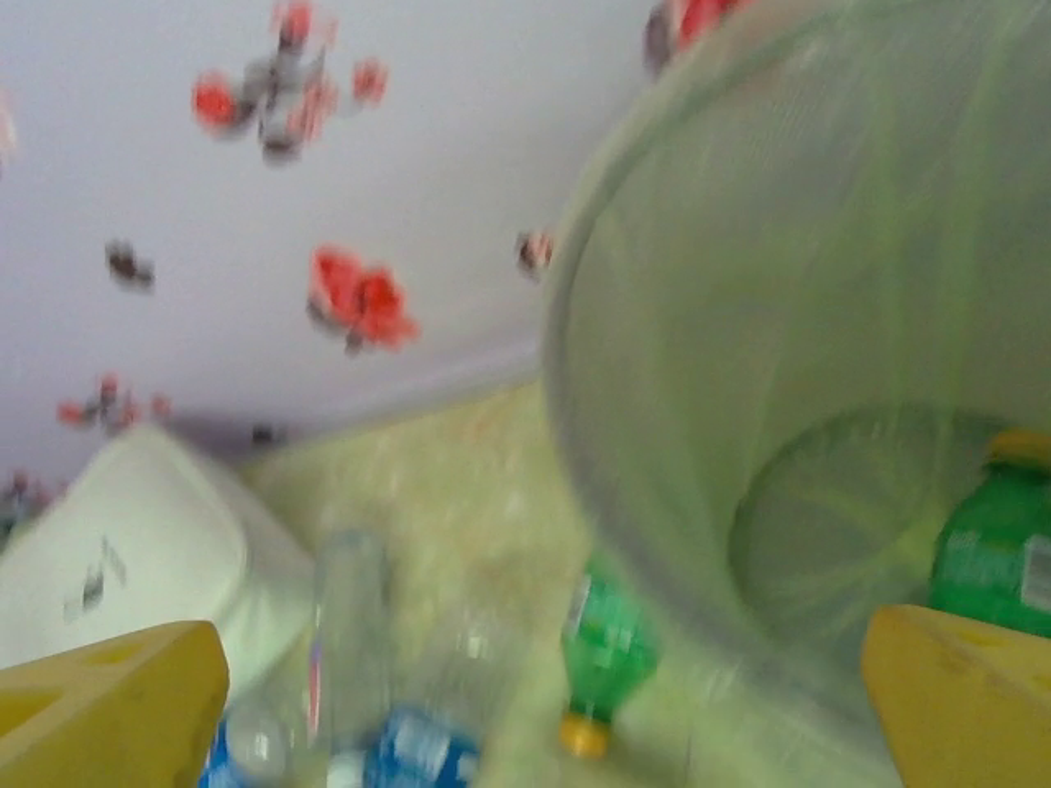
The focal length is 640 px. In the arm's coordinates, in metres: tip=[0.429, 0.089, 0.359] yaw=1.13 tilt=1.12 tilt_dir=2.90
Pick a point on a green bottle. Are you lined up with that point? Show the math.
Green bottle: at (994, 550)
Spot straight below the gripper: below the picture
Gap right in the picture ≈ 0.133 m
Gap up in the picture ≈ 0.099 m
Picture right, in the arm's axes = (cos(yaw), sin(yaw)) = (cos(1.13), sin(1.13)) = (0.427, 0.904)
Picture up, in the arm's axes = (-sin(yaw), cos(yaw)) = (-0.904, 0.427)
Move = gap right × picture right + gap up × picture up = 0.133 × (0.427, 0.904) + 0.099 × (-0.904, 0.427) = (-0.033, 0.163) m
Goal = tip + move = (0.429, 0.089) + (-0.033, 0.163) = (0.396, 0.252) m
Distance to move = √((-0.033)² + 0.163²) = 0.166 m
Lined up (within 0.02 m)? 0.166 ≥ 0.02, so no
